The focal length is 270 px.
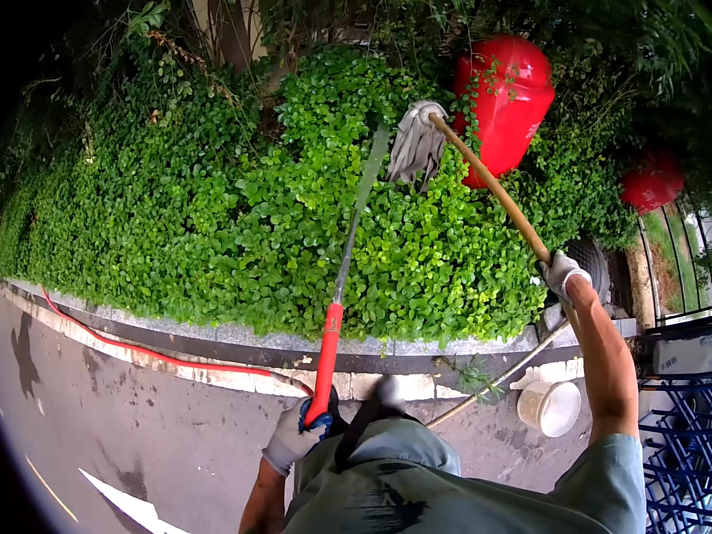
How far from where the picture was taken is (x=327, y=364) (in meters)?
0.448

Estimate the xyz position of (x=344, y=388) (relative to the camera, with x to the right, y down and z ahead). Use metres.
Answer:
(-0.067, 0.581, 1.224)

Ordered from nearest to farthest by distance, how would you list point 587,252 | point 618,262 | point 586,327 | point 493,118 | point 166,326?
point 586,327 → point 493,118 → point 166,326 → point 587,252 → point 618,262

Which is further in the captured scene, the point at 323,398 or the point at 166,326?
the point at 166,326

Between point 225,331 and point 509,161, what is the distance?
1612mm

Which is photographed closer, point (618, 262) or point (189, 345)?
point (189, 345)

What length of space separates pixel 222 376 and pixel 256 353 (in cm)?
25.1

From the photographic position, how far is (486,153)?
3.496ft

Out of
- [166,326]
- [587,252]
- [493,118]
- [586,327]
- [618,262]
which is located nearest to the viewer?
[586,327]

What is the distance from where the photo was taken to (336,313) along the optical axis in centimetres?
49.6

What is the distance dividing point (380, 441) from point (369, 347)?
2.557 ft

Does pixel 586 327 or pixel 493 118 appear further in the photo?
pixel 493 118

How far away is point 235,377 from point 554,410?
179.6 centimetres

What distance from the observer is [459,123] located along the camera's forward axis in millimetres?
1033

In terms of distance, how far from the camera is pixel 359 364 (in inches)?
49.98

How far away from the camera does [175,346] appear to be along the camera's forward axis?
125.8 centimetres

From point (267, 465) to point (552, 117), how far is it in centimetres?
201.6

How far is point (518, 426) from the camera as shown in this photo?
3.722 feet

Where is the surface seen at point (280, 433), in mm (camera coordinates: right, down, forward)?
(-131, 266, 374)

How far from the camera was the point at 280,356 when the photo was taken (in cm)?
126.1

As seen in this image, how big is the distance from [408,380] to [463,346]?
31.7 centimetres

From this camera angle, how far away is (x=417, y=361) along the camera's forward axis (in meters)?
1.263

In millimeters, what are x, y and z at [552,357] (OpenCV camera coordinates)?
(1146, 531, 1241)
